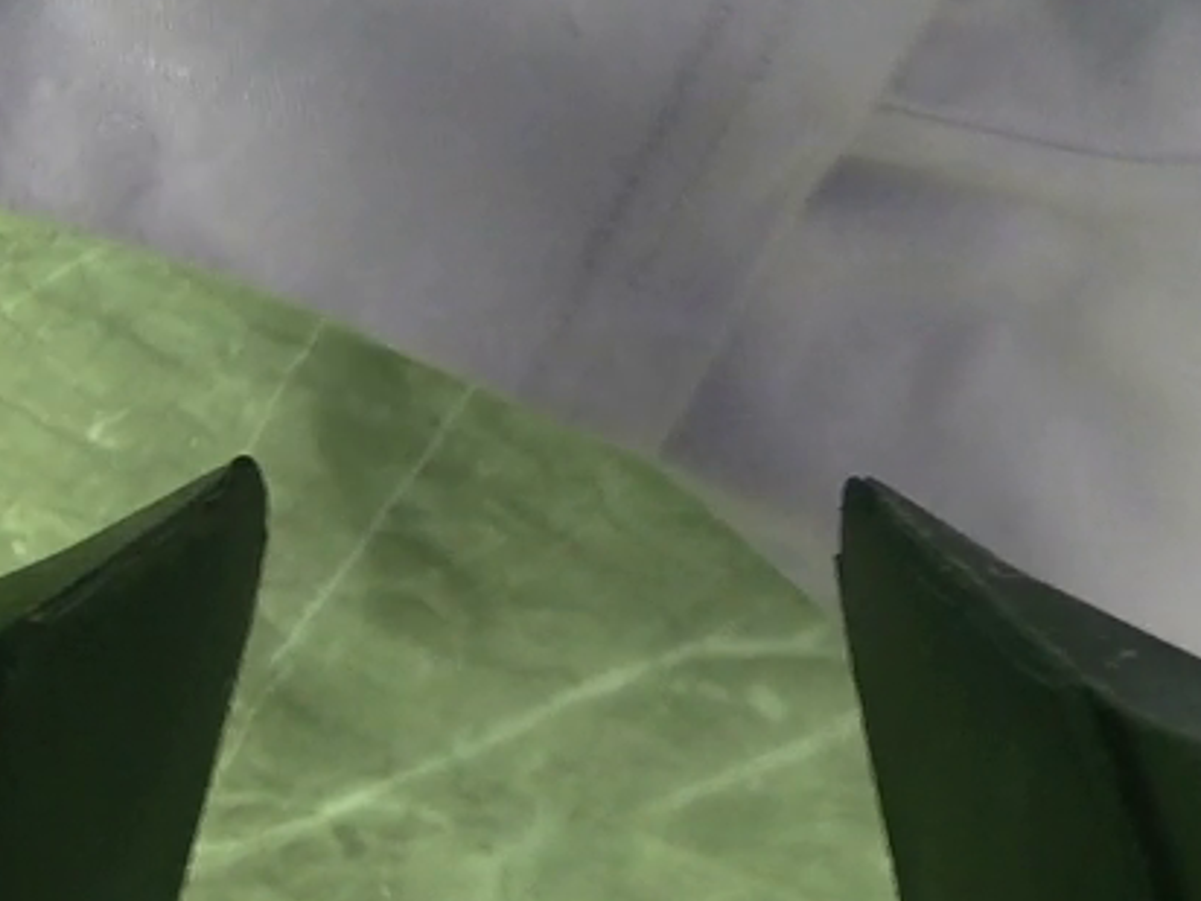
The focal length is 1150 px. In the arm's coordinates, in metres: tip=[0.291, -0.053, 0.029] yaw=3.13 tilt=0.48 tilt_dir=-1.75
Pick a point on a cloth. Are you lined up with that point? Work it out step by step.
Cloth: pixel (963, 80)
Where the gripper would land: (542, 425)
Gap right in the image ≈ 0.055 m
Gap up in the image ≈ 0.051 m
Image right, in the arm's axes = (cos(yaw), sin(yaw)) = (cos(3.13), sin(3.13)) = (-1.000, 0.012)
Image up, in the arm's axes = (-sin(yaw), cos(yaw)) = (-0.012, -1.000)
Move = gap right · image right + gap up · image up = 0.055 · (-1.000, 0.012) + 0.051 · (-0.012, -1.000) = (-0.056, -0.050) m
New position = tip + move = (0.291, -0.053) + (-0.056, -0.050) = (0.235, -0.103) m
Distance to move = √((-0.056)² + (-0.050)²) = 0.075 m
Lined up (within 0.02 m)? 0.075 ≥ 0.02, so no
